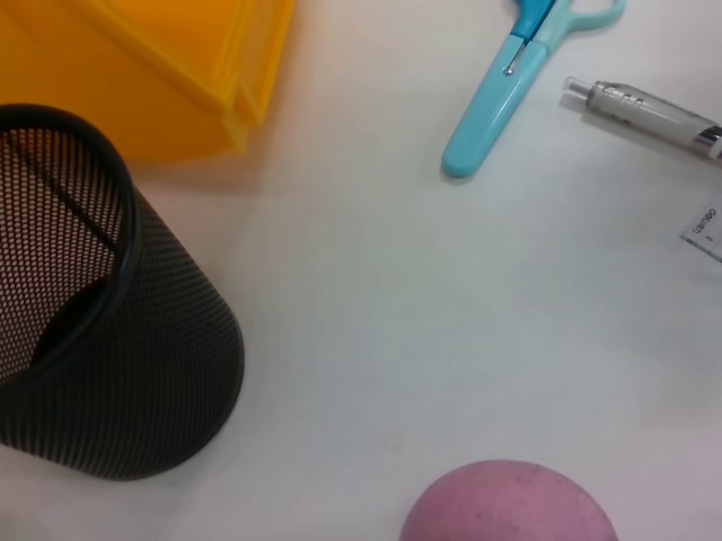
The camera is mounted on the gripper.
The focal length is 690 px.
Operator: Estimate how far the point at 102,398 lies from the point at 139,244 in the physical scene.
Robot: 1.7 inches
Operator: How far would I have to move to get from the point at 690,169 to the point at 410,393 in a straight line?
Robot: 5.5 inches
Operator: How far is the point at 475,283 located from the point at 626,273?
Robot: 2.1 inches
